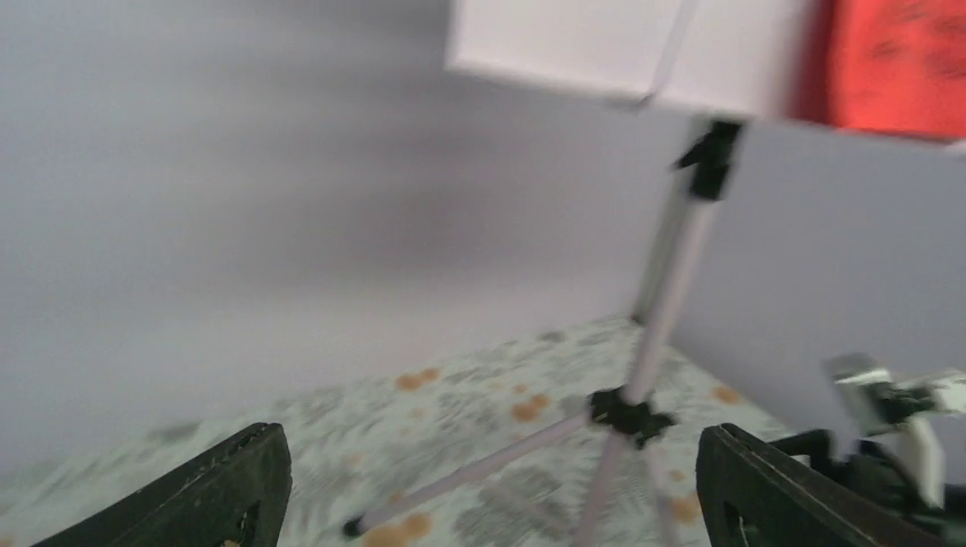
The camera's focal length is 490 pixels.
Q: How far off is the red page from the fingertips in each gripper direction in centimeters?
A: 20.9 cm right, then 6.7 cm up, then 20.8 cm forward
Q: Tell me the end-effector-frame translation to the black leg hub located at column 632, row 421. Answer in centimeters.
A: 11.5 cm right, then 20.6 cm down, then 24.1 cm forward
